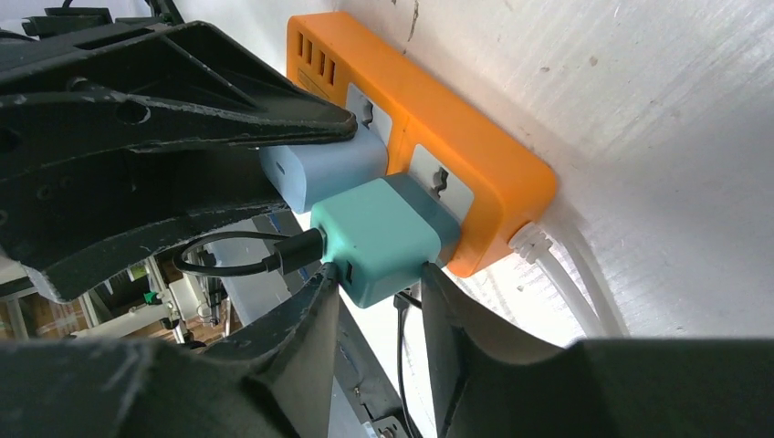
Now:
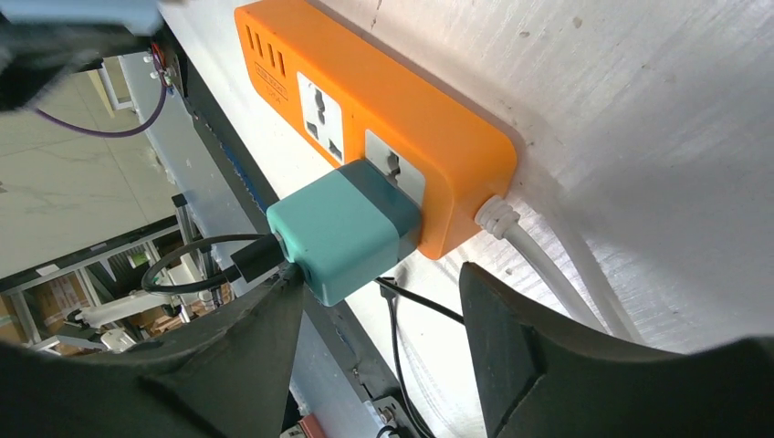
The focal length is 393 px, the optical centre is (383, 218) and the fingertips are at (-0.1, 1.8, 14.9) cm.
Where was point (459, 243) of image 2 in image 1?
[489, 263]
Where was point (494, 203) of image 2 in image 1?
[531, 229]
